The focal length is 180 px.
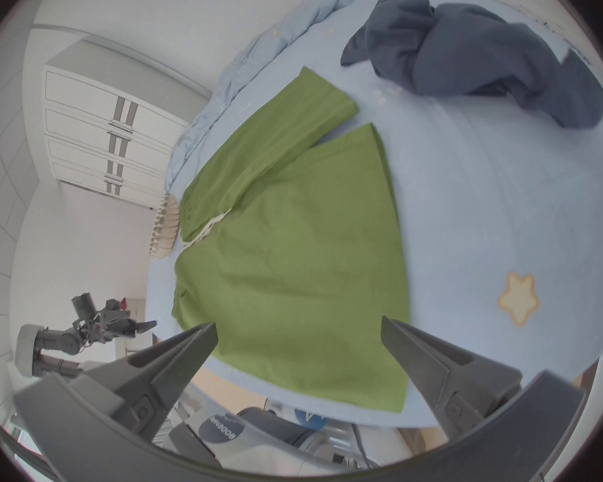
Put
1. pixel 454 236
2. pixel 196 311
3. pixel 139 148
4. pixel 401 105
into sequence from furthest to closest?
1. pixel 139 148
2. pixel 196 311
3. pixel 401 105
4. pixel 454 236

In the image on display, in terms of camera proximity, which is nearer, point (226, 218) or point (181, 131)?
point (226, 218)

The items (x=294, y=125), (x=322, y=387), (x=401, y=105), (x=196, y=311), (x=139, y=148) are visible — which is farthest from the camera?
(x=139, y=148)

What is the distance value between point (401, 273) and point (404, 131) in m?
0.138

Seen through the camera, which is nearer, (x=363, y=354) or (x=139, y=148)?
(x=363, y=354)

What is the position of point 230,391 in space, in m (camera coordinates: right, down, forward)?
(-0.116, 0.252, 0.230)

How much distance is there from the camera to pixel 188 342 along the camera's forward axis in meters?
0.063

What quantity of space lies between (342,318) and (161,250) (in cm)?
62.8

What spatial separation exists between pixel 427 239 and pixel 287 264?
140 millimetres

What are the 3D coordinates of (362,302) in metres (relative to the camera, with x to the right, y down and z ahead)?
(0.051, 0.051, 0.139)

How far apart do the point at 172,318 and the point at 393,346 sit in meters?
0.620

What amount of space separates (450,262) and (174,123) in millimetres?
1731

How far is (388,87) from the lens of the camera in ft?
0.539

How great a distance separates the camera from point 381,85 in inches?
6.72

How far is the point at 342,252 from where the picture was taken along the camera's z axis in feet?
0.525

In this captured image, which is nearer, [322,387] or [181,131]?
[322,387]

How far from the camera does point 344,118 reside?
6.88 inches

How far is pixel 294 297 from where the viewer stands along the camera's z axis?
0.182 metres

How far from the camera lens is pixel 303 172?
20.2cm

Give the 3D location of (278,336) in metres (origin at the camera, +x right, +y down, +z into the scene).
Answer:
(-0.024, 0.104, 0.180)

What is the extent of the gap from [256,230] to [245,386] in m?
0.228

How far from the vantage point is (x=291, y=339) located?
0.169m

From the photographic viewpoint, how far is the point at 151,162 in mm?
1305
